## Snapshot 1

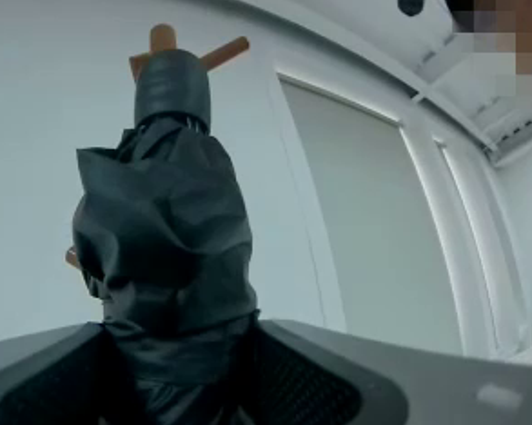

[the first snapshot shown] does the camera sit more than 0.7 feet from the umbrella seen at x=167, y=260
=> no
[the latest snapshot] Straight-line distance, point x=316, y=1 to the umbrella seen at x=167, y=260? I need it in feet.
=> 5.9 feet
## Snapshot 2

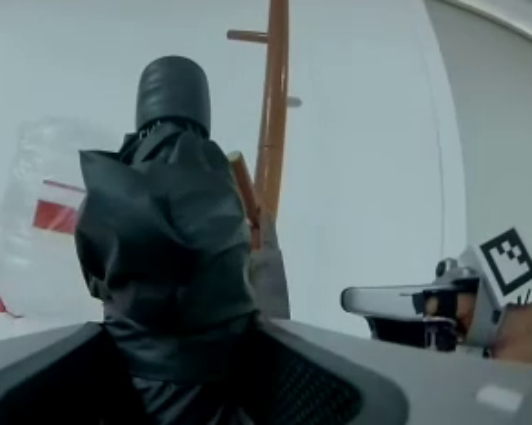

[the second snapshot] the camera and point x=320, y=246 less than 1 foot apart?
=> no
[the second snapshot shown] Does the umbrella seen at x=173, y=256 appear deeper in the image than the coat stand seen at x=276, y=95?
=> no
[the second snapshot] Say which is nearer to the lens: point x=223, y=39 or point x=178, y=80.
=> point x=178, y=80
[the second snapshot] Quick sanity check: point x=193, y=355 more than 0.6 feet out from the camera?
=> no
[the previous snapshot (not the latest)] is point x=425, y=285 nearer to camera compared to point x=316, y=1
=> no
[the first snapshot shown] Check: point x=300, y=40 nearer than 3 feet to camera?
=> no
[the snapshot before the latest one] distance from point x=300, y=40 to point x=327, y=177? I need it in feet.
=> 2.9 feet
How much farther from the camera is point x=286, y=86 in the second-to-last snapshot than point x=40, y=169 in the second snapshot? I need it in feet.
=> 3.5 feet
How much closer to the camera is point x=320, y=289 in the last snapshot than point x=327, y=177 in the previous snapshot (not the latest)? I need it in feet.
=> 2.0 feet
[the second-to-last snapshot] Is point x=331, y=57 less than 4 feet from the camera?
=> no
